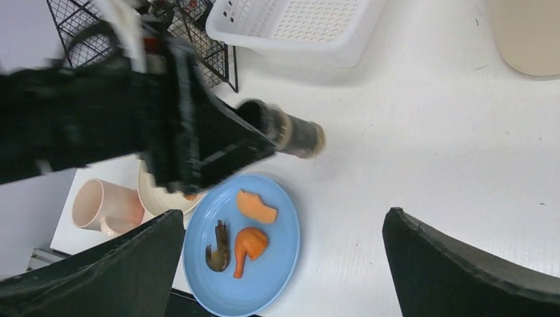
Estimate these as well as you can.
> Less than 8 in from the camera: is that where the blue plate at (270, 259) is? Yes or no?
no
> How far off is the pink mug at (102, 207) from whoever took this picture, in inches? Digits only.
22.0
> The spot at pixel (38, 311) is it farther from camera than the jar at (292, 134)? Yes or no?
no
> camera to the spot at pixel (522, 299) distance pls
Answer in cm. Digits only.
6.0
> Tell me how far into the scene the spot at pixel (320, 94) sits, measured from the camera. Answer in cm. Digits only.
52.9
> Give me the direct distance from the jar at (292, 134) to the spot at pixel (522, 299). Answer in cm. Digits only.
24.7
